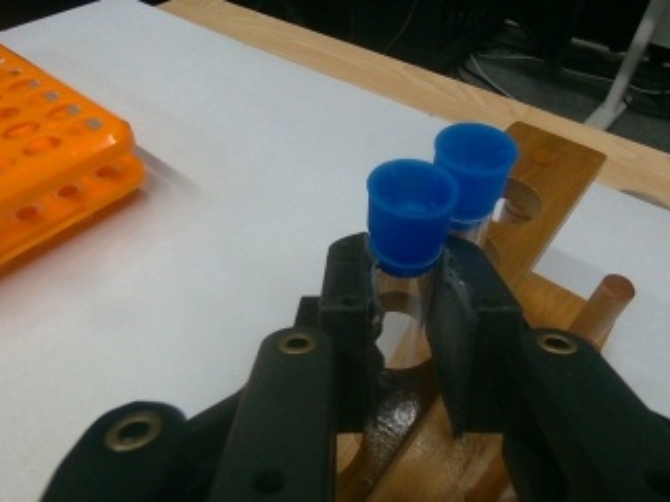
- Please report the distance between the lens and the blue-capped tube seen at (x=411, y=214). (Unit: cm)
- The blue-capped tube seen at (x=411, y=214) lies at roughly 7.2 cm from the camera.
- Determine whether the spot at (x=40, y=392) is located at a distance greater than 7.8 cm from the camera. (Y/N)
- Y
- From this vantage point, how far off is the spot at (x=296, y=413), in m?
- Seen from the camera, the spot at (x=296, y=413) lies at a depth of 0.056 m.
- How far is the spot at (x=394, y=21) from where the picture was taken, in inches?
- The distance from the camera to the spot at (x=394, y=21) is 55.1 in.
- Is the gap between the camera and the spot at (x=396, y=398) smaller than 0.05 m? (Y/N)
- N
